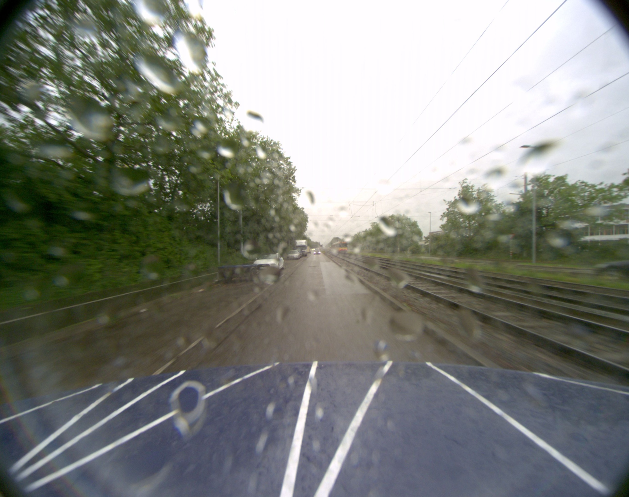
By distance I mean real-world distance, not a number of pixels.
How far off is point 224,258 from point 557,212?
3536cm

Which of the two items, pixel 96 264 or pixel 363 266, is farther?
pixel 363 266

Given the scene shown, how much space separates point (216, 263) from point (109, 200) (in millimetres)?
10028

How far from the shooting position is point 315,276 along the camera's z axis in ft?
44.2

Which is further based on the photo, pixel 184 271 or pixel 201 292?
pixel 184 271

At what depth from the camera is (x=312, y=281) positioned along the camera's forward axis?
11315 mm

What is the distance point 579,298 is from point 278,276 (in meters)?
12.7

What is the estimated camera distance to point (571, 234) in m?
26.8

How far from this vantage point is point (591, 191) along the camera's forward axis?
2655 cm

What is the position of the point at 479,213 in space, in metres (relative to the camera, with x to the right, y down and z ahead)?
(26.80, -6.14, 36.13)

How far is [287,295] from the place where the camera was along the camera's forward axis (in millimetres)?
8096

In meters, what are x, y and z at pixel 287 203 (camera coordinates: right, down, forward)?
(-5.68, -9.73, 45.11)

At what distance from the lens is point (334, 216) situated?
28.7m

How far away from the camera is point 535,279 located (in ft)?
32.1

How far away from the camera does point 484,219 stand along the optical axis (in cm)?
3426

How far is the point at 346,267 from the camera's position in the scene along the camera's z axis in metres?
17.9

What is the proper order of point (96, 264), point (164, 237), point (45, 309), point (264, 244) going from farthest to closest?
point (264, 244)
point (164, 237)
point (96, 264)
point (45, 309)

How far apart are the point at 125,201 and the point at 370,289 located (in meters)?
12.3

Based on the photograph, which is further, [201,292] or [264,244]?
[264,244]

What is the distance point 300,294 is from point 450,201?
44167 mm

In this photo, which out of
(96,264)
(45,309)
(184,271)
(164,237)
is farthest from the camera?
(184,271)

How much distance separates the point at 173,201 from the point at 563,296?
22.2 meters

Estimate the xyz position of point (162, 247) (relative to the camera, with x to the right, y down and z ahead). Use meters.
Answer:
(-8.34, -0.19, 12.00)
